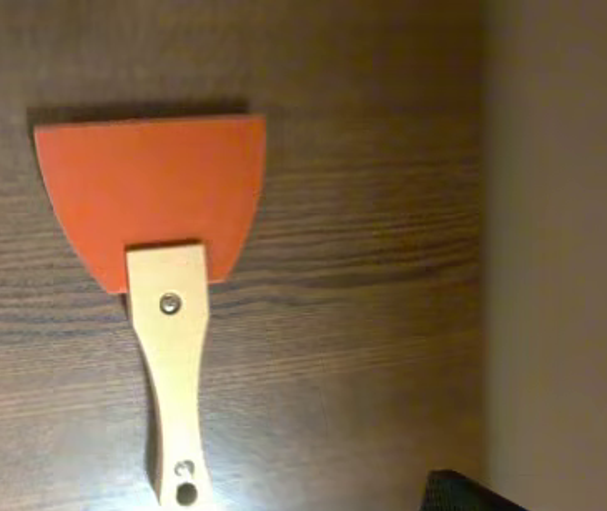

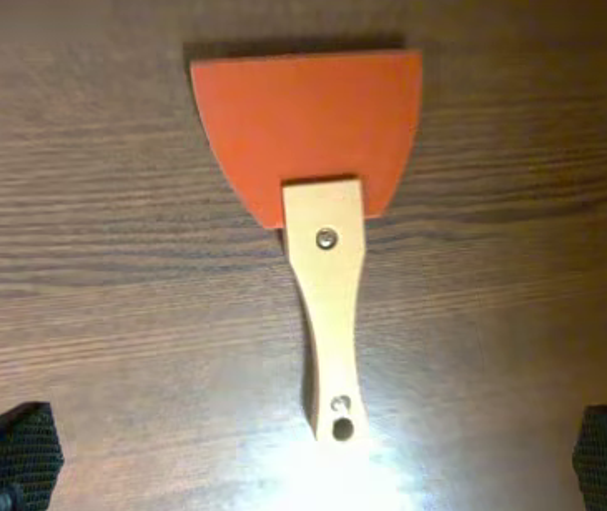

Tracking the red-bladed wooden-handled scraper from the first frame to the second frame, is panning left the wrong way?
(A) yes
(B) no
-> A
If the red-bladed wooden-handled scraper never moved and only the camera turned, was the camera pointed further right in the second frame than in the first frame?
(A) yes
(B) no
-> B
